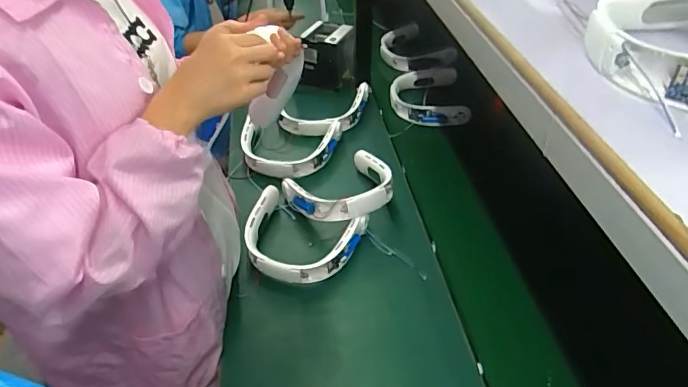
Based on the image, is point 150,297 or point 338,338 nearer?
point 150,297

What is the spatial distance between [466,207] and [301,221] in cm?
36.4

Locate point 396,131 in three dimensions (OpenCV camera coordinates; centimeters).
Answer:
(13.4, -15.7, 120.4)

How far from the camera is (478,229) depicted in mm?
1005

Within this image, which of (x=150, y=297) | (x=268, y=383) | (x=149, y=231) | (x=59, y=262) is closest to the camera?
(x=59, y=262)

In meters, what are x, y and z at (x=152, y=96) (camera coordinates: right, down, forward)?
(-0.212, -0.107, 0.526)

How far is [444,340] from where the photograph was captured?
750 mm

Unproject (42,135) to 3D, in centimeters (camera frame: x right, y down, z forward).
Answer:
(-26.3, -5.1, 41.4)

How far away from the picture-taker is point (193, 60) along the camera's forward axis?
0.523 meters

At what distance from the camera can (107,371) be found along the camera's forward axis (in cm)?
67.0

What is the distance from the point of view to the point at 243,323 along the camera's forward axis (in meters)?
0.800

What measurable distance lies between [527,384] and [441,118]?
65.9cm

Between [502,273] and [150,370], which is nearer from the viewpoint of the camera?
[150,370]

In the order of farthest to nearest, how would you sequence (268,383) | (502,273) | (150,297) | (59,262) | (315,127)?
(315,127) > (502,273) > (268,383) > (150,297) > (59,262)

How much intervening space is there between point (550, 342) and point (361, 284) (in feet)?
1.076

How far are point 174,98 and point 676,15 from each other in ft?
1.771

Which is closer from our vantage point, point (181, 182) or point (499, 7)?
point (181, 182)

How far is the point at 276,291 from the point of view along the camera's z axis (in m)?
0.856

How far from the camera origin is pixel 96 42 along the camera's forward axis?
46.4 centimetres

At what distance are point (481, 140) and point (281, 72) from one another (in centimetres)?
57.6

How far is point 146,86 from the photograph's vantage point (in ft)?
1.678

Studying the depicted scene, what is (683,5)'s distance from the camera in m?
0.485

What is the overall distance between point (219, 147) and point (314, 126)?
0.235m
